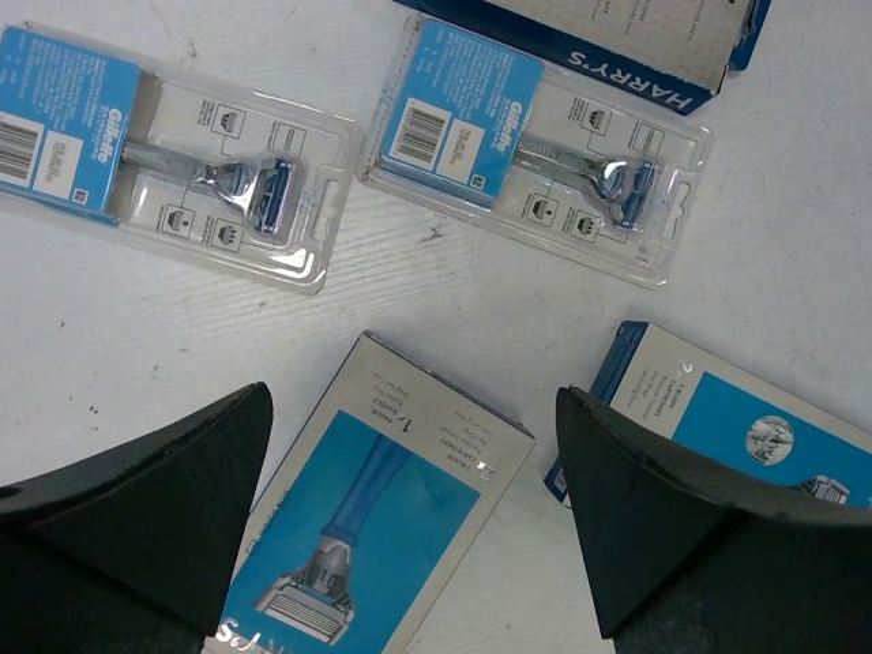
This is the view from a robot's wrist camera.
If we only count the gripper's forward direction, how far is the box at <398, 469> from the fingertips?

Estimated 0.043 meters.

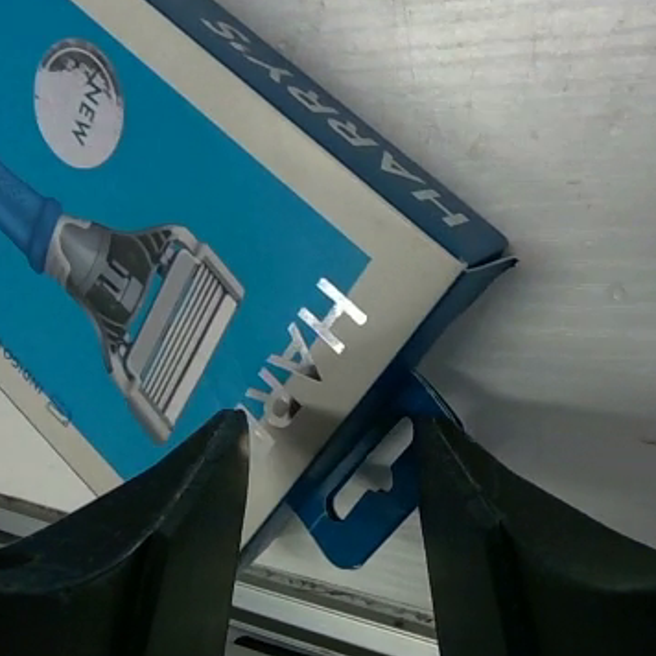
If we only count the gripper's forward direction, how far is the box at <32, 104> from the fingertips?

Estimated 0.068 meters.

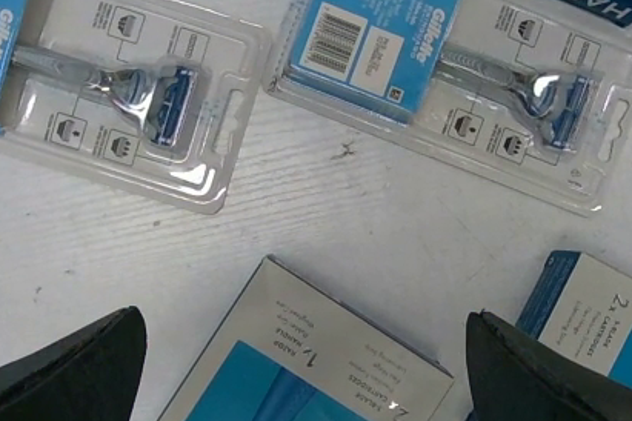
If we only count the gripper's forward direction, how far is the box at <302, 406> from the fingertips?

Estimated 0.045 meters.

